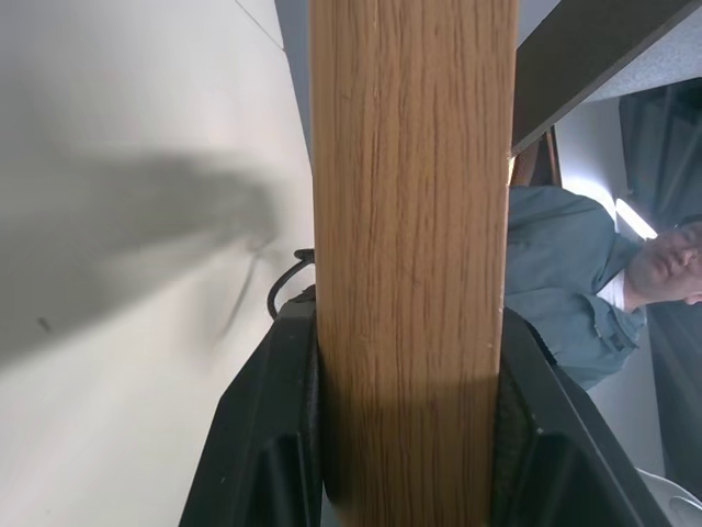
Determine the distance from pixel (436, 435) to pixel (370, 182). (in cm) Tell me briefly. 4.0 cm or so.
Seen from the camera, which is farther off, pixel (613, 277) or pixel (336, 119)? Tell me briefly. Pixel (613, 277) is further.
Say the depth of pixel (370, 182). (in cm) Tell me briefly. The depth is 6.3 cm.
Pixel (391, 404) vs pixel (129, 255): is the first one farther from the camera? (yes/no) no
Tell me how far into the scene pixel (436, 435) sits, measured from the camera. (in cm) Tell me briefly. The depth is 6.6 cm.
